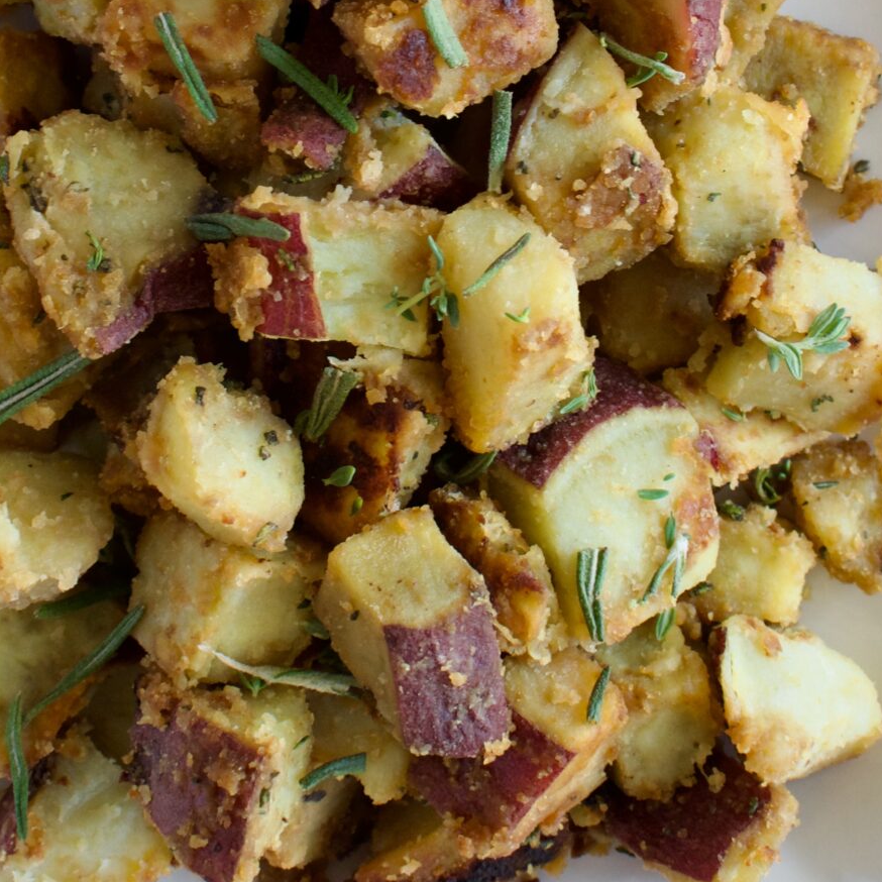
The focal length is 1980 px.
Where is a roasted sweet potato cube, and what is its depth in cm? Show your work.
Location: (615, 503)
Endpoints: (598, 360), (630, 632)
Size in pixels = √((630 − 598)² + (632 − 360)²) = 274 px
True size ≈ 3.9 cm
Distance from the camera = focal length × true size / size in pixels = 1980 × 3.9 / 274 = 28.2 cm
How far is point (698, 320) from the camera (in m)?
0.30
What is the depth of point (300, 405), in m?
0.28
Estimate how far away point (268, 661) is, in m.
0.28
